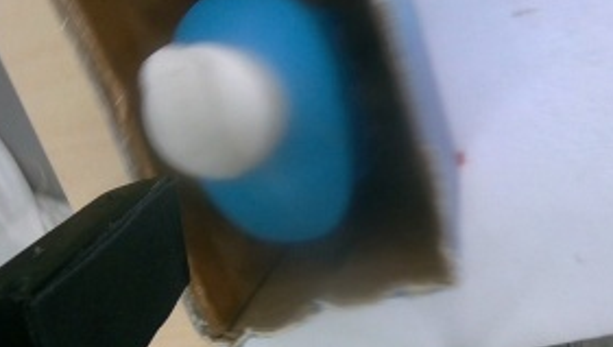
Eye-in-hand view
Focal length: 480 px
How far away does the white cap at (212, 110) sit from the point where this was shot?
114 millimetres.
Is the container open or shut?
The container is open.
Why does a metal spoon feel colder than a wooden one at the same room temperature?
Metal conducts heat away from your hand faster than wood does.
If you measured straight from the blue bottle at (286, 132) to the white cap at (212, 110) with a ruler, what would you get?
25 millimetres.
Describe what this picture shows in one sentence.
A blurry close-up shows a blue object with a rounded white top inside a brown cardboard box, with a dark gripper finger at the lower left.
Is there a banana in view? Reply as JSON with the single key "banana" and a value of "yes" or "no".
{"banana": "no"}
